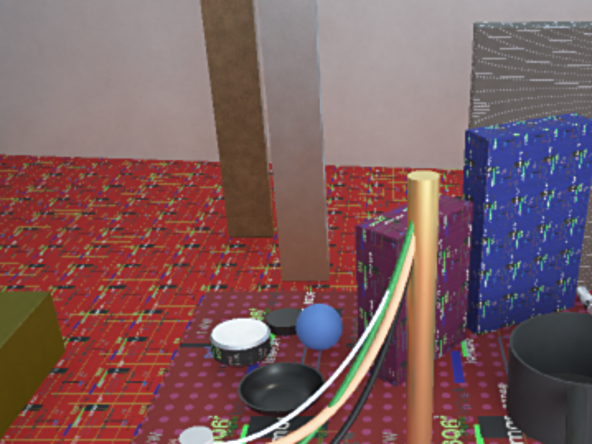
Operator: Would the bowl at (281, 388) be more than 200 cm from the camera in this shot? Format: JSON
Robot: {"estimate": false}
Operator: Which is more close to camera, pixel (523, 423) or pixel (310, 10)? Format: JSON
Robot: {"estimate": "pixel (523, 423)"}
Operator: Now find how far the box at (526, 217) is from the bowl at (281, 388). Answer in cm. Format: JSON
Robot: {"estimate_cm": 41.8}
